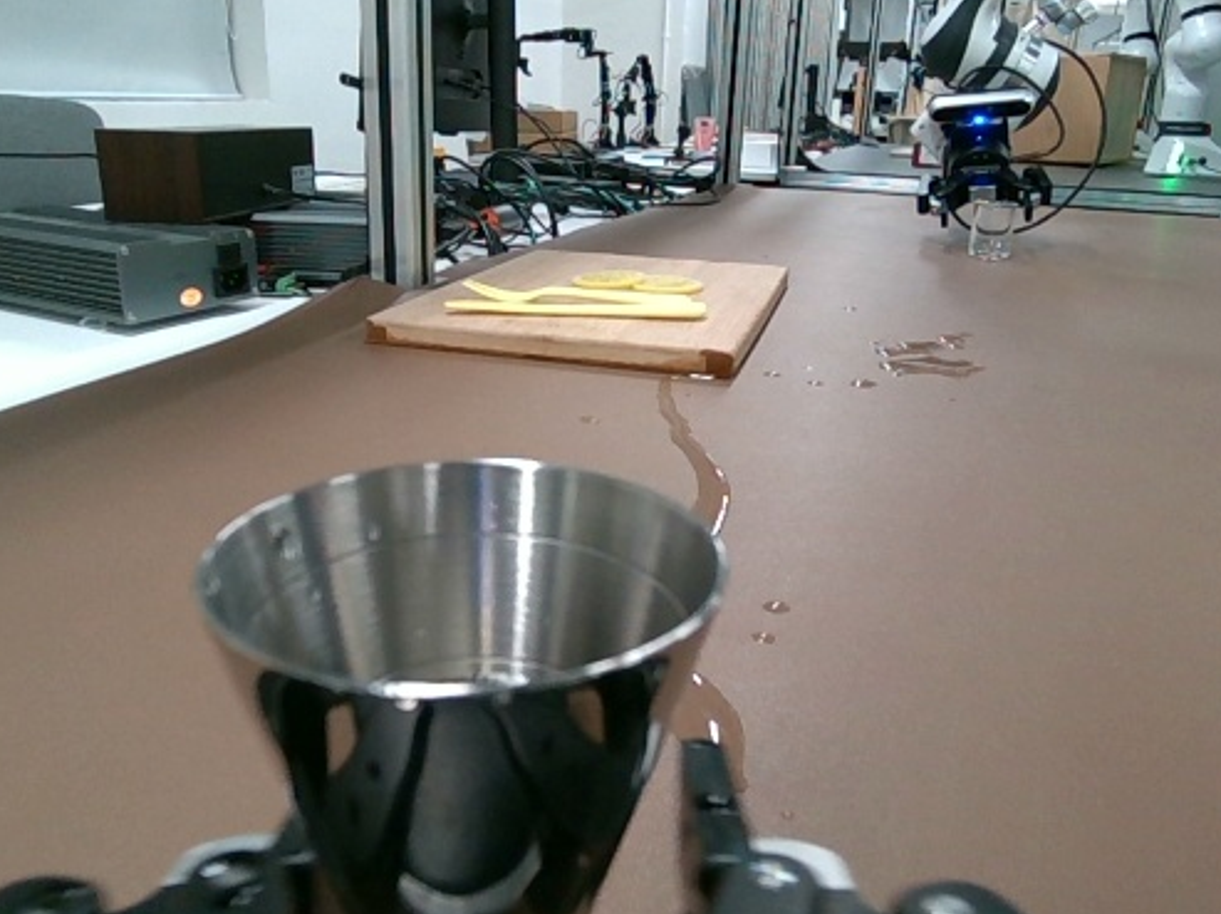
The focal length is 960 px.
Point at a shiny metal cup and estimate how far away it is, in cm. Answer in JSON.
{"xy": [464, 642], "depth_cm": 12.6}
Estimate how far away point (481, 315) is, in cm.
63.0
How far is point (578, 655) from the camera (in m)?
0.125
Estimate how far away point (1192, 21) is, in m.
2.532
